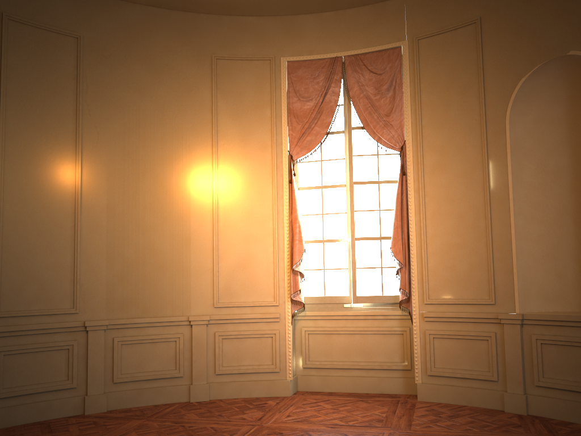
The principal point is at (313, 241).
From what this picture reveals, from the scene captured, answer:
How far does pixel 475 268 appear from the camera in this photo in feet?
16.0

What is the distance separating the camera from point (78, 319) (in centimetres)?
491

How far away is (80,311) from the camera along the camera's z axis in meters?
4.93

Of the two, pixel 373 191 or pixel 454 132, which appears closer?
pixel 454 132

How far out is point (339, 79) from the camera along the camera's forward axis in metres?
5.61

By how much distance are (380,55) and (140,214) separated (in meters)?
3.10

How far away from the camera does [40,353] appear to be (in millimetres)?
4696

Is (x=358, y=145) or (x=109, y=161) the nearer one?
(x=109, y=161)

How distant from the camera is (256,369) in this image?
17.8ft

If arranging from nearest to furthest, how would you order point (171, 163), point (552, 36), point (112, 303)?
point (552, 36) < point (112, 303) < point (171, 163)

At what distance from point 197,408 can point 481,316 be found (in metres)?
2.91

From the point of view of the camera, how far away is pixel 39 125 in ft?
15.9

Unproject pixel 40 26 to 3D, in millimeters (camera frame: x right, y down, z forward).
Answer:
(-2662, -2088, 4893)

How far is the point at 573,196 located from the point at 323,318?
2.82 m

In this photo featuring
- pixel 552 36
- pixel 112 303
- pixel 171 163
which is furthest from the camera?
pixel 171 163

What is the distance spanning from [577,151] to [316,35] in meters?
3.03

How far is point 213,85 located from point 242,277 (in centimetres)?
216

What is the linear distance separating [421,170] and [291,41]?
6.94 ft

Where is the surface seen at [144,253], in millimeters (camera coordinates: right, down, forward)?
(-1771, 128, 5263)

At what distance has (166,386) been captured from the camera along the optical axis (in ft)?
17.2

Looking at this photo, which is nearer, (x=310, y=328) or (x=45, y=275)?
(x=45, y=275)

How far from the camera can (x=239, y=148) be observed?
562cm

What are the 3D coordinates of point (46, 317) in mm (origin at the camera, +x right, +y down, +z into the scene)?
(-2521, 715, 4751)
